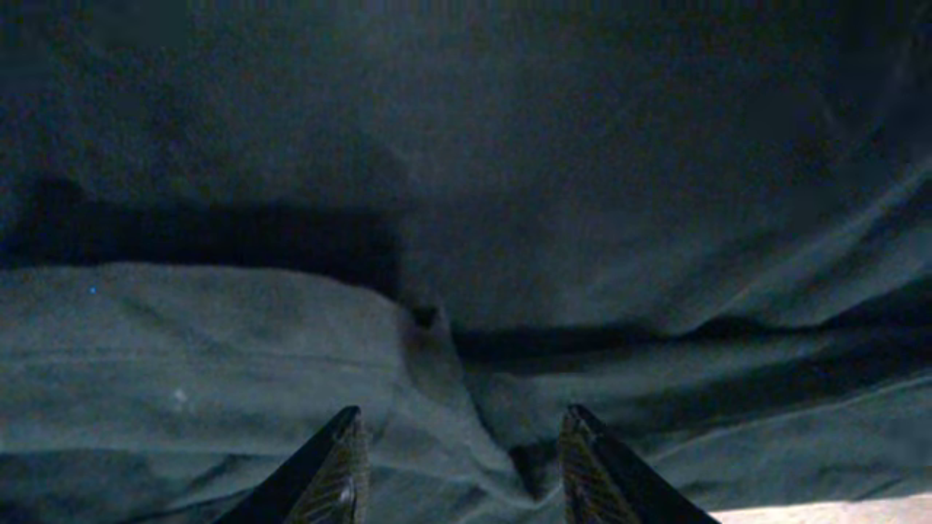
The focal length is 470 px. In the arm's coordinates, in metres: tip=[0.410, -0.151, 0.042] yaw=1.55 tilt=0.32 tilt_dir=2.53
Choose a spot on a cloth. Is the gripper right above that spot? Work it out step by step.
Cloth: at (584, 173)
Spot straight below the gripper: (436, 344)
Gap right in the image ~ 0.044 m
Gap up in the image ~ 0.051 m
Image right, in the arm's axes = (cos(yaw), sin(yaw)) = (cos(1.55), sin(1.55)) = (0.021, 1.000)
Image up, in the arm's axes = (-sin(yaw), cos(yaw)) = (-1.000, 0.021)
Move = gap right * image right + gap up * image up = 0.044 * (0.021, 1.000) + 0.051 * (-1.000, 0.021) = (-0.050, 0.045) m
Goal = tip + move = (0.410, -0.151) + (-0.050, 0.045) = (0.360, -0.106) m
Length of the move = sqrt((-0.050)**2 + 0.045**2) = 0.067 m
Lined up (within 0.02 m)? 0.067 >= 0.02, so no
